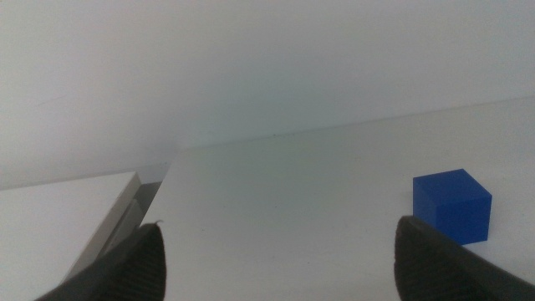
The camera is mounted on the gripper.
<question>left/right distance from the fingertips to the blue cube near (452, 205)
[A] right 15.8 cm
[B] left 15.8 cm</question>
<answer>A</answer>
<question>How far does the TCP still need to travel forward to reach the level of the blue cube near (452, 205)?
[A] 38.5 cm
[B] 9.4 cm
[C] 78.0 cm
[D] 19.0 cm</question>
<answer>D</answer>
